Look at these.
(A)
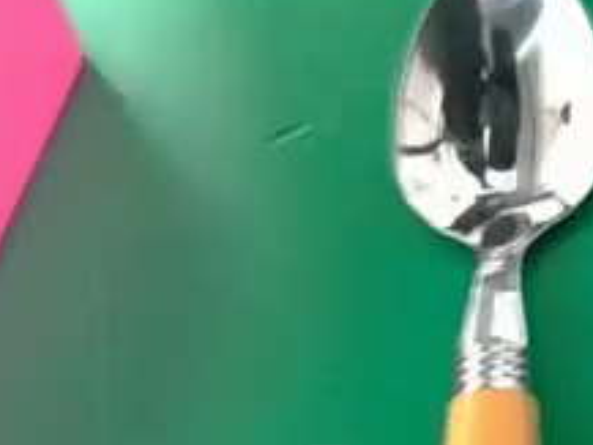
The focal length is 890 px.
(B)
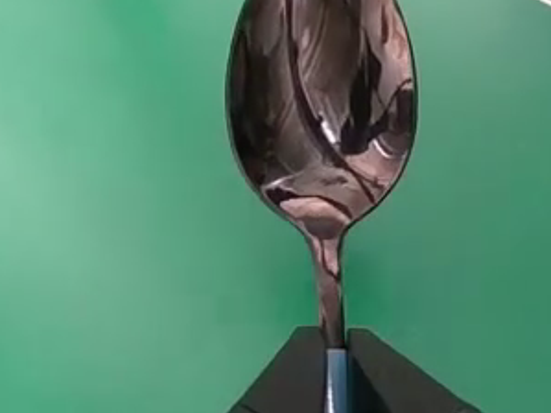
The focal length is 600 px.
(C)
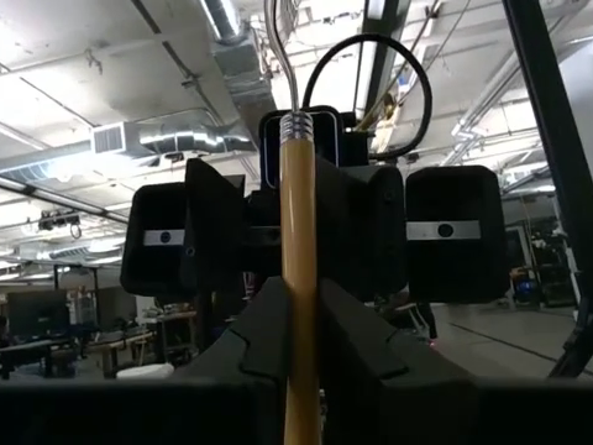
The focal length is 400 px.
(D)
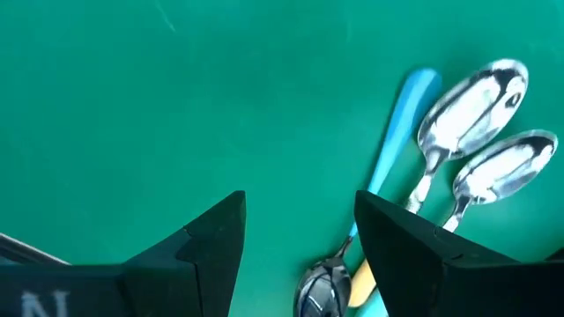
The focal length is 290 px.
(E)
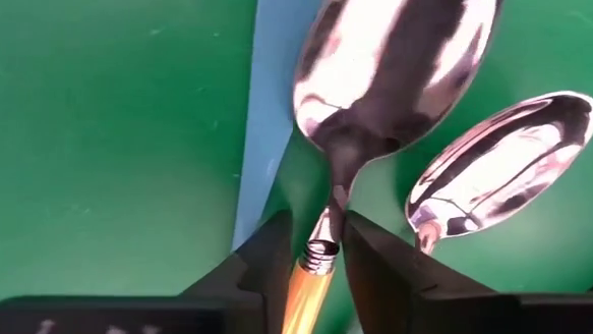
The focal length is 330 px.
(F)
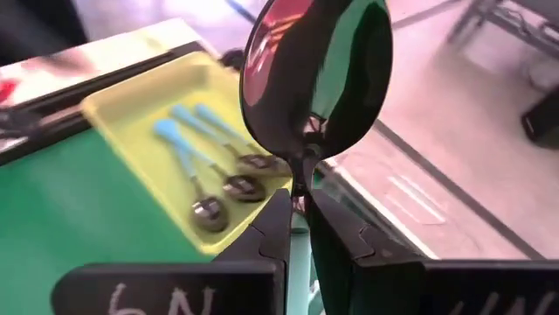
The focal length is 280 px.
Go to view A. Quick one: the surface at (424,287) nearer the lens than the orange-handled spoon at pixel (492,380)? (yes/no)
No
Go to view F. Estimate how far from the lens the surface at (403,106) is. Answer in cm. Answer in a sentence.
The camera sees the surface at (403,106) at a depth of 187.8 cm.
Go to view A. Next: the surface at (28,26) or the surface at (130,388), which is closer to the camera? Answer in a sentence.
Of the surface at (28,26) and the surface at (130,388), the camera is closer to the surface at (130,388).
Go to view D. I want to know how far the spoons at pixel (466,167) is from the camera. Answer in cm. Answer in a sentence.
In camera coordinates, the spoons at pixel (466,167) have a depth of 17.0 cm.
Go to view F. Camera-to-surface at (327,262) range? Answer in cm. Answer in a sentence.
Relative to the camera, the surface at (327,262) sits at a depth of 8.3 cm.
